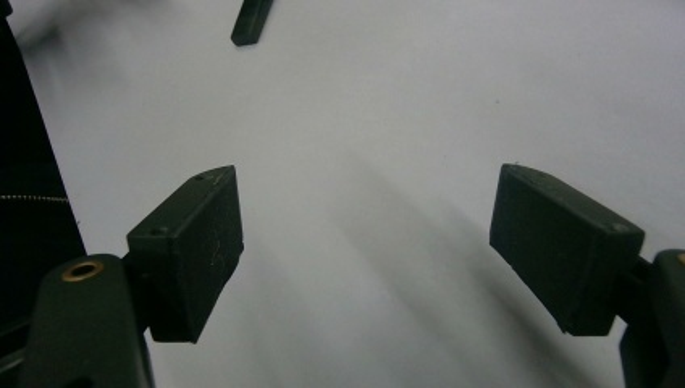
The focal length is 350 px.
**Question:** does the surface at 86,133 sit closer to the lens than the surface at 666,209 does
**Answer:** no

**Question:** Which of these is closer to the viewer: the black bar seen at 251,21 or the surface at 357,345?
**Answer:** surface at 357,345

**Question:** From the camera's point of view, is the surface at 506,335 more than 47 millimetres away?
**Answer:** yes

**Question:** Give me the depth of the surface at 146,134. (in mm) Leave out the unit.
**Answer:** 212

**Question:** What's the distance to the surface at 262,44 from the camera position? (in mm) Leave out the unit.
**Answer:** 211

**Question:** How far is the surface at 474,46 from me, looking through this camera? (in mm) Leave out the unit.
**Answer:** 157

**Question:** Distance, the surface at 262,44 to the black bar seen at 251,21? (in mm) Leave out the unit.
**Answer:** 16

